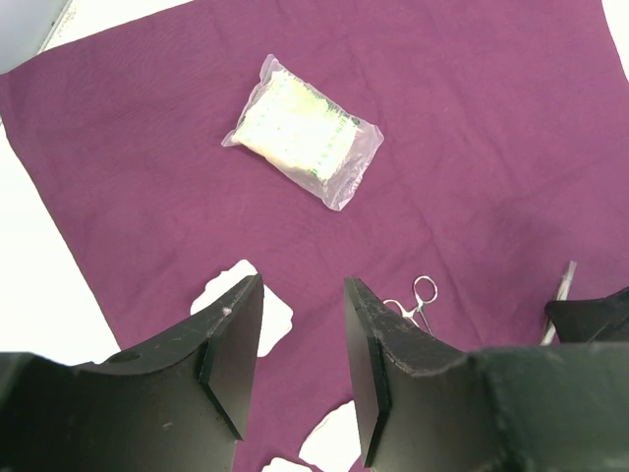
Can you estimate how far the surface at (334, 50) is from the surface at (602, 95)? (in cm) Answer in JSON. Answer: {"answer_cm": 31.5}
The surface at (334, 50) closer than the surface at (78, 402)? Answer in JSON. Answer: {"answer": false}
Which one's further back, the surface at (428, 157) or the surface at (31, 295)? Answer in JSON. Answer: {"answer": "surface at (428, 157)"}
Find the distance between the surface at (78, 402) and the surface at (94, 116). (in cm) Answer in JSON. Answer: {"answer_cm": 34.3}
